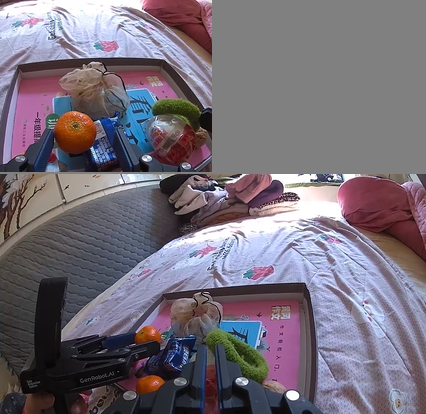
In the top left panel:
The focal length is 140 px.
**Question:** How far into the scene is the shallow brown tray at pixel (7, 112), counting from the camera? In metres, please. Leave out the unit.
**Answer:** 0.140

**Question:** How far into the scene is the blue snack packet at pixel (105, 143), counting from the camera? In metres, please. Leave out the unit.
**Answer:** 0.134

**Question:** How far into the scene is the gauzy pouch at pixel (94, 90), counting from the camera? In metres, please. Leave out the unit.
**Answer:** 0.177

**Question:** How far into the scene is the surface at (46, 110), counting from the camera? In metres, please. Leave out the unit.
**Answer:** 0.180

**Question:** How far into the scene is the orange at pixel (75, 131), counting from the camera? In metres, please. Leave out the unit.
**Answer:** 0.110

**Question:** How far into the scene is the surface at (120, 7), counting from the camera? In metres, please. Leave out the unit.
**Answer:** 0.682

